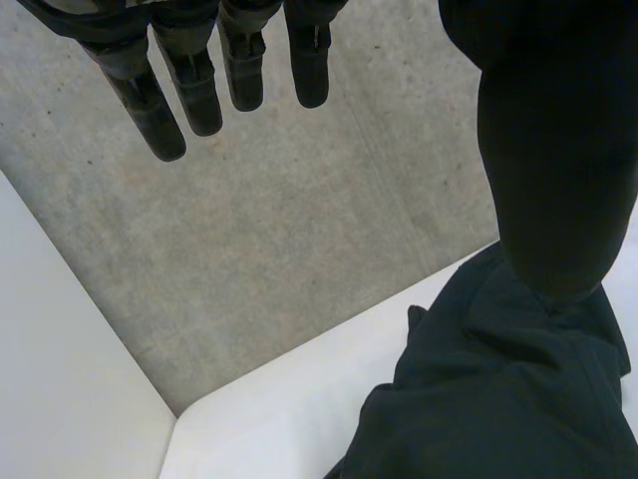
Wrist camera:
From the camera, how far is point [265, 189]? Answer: 0.695 m.
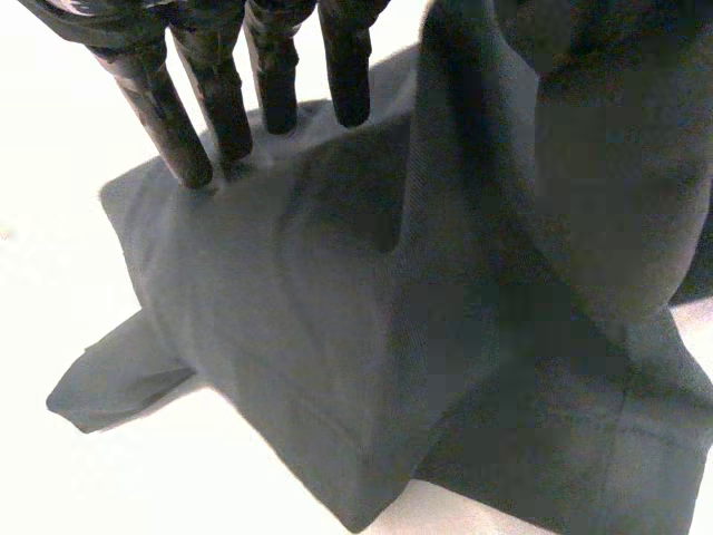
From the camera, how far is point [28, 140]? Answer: 0.602 m.
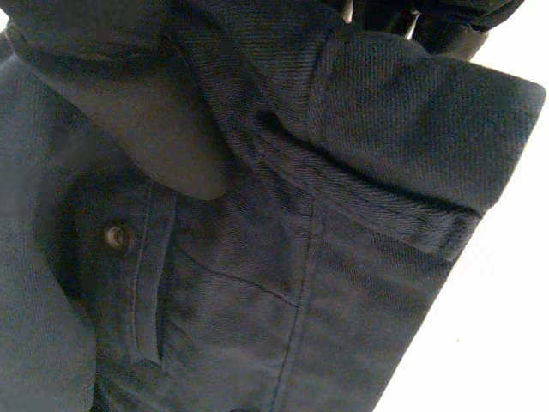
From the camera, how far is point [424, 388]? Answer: 0.559 m.
